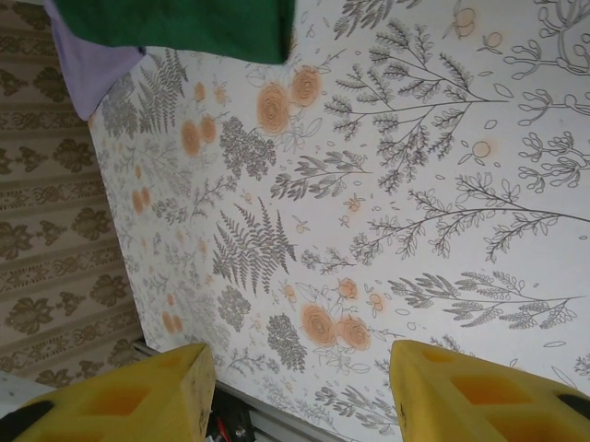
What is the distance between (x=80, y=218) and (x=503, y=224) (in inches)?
29.63

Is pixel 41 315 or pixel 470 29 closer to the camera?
pixel 470 29

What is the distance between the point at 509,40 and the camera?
6.89 inches

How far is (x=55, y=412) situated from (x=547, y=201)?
0.208 meters

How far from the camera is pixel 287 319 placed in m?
0.355

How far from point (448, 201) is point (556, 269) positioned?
2.54 inches

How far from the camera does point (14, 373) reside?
62.3 centimetres

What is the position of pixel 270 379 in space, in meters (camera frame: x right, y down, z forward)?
(-0.031, 0.179, 0.403)

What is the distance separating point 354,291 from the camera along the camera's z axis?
284 mm

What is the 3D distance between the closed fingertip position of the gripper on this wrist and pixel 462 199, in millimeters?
157

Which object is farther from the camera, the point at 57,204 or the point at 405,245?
the point at 57,204

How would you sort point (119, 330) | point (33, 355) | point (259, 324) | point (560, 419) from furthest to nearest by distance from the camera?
1. point (119, 330)
2. point (33, 355)
3. point (259, 324)
4. point (560, 419)

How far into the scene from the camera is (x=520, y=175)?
18.4 centimetres

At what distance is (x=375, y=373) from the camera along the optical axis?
0.287 metres

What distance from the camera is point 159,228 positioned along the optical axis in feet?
1.736

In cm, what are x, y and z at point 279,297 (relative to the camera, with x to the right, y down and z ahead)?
(-1.8, 7.6, 35.6)

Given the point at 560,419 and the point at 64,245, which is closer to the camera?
the point at 560,419

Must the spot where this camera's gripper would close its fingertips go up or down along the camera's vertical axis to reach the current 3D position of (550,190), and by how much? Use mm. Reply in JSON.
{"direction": "up", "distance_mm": 51}

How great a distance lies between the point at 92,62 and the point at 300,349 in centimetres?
50.2

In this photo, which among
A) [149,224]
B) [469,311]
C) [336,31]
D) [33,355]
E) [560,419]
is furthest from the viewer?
[33,355]

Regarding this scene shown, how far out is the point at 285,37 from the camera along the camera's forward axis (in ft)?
0.908

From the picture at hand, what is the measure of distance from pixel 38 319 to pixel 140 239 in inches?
10.54

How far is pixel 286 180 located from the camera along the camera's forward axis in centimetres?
31.1

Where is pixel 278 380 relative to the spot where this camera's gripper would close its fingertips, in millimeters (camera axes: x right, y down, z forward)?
(-22, 139, 297)

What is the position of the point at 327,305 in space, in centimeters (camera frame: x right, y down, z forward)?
(2.6, 7.3, 31.0)

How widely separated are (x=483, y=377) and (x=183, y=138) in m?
0.412

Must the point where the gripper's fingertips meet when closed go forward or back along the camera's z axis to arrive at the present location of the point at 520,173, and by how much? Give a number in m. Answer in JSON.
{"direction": "forward", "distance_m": 0.091}
